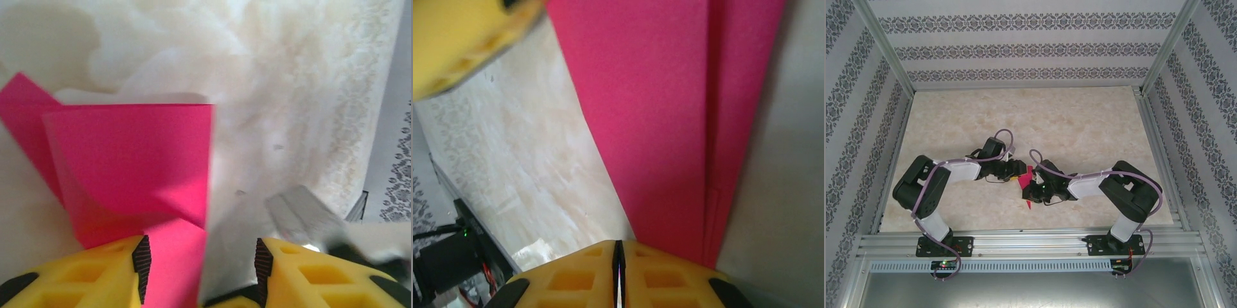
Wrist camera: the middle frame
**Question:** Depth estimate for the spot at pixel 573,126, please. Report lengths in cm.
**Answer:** 9.6

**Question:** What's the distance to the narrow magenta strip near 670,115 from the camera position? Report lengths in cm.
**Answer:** 5.7

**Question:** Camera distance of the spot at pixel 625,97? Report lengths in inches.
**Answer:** 2.5

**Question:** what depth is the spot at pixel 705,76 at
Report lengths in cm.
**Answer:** 4.8

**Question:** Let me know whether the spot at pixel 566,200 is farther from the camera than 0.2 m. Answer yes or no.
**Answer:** no

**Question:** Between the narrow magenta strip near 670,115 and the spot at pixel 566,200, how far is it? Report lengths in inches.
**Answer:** 3.1

